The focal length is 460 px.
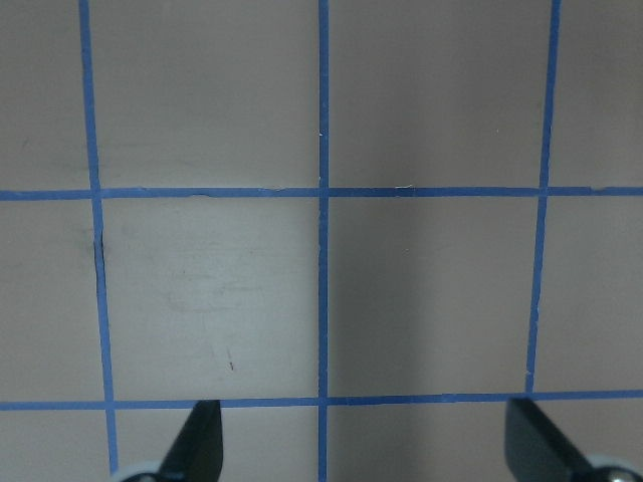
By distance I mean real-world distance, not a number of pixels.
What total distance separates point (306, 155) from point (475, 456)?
15.92 inches

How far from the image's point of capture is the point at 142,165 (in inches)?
19.29

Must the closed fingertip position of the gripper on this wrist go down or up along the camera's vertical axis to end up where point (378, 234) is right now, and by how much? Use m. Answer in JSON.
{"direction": "up", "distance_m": 0.065}

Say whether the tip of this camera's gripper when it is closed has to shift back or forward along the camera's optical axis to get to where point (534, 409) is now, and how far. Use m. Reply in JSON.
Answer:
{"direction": "back", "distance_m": 0.026}

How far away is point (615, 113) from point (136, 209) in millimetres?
527

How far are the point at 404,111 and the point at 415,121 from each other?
0.015 meters

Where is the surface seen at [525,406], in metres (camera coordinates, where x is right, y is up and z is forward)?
(0.059, -0.049, 0.137)

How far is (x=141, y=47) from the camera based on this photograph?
47.4cm

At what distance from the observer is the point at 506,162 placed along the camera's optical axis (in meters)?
0.505

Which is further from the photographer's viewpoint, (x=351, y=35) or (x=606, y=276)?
(x=606, y=276)

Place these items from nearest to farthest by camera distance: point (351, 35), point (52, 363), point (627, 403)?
point (351, 35), point (52, 363), point (627, 403)

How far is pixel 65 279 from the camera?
50.3cm

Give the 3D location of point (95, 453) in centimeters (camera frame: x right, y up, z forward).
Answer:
(-26.4, -24.5, 53.2)

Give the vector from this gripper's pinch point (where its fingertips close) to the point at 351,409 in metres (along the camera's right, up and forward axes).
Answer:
(0.017, -0.137, 0.376)

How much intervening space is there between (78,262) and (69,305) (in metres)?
0.050

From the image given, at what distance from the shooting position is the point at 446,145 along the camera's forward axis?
0.500 metres

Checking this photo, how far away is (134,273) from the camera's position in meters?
0.505

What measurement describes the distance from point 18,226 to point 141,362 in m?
0.195

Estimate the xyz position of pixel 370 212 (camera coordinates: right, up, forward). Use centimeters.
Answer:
(4.8, 3.0, 50.6)

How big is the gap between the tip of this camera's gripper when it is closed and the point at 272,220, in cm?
35.9

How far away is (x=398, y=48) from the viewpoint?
19.05 inches

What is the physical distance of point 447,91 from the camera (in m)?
0.492

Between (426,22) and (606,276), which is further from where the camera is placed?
(606,276)

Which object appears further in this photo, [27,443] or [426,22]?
[27,443]

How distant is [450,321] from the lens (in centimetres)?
52.7

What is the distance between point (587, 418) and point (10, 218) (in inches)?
27.14

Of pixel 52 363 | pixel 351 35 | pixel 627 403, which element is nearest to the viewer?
pixel 351 35
